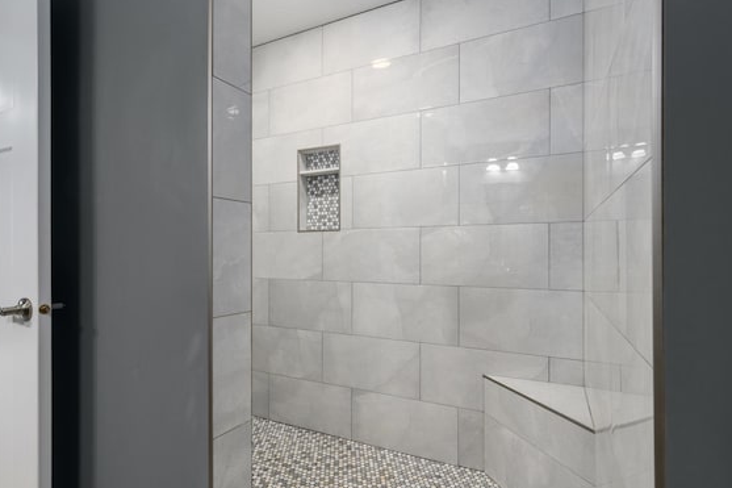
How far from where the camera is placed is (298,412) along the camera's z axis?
2.81 m

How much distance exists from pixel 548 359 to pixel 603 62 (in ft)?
4.61

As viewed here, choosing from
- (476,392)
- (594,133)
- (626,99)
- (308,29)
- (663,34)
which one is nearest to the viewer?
(663,34)

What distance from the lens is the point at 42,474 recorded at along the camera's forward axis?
1.23 meters

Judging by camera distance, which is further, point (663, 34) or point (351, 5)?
point (351, 5)

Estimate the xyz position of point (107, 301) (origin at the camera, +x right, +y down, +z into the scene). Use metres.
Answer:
(-0.88, 0.20, 1.36)

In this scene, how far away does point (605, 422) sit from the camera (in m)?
1.37

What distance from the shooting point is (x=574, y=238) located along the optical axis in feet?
6.77

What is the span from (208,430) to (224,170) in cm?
75

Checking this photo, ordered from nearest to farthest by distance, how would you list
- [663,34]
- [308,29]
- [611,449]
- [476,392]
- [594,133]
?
[663,34] < [611,449] < [594,133] < [476,392] < [308,29]

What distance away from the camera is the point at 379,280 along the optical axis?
2.54m

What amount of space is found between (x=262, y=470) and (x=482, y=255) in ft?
5.59

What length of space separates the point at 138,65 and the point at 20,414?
1188mm

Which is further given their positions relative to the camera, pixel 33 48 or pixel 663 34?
pixel 33 48

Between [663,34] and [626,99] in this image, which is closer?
[663,34]

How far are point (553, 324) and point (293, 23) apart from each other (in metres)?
2.48

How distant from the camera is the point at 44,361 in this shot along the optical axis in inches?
49.2

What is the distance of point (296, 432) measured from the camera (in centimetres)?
275

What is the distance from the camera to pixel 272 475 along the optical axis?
215 centimetres

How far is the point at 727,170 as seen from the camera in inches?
26.2

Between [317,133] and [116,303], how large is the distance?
179 cm

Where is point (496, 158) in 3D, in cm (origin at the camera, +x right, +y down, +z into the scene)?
(70, -46, 222)

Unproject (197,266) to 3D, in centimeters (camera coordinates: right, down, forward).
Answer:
(-49, 7, 117)
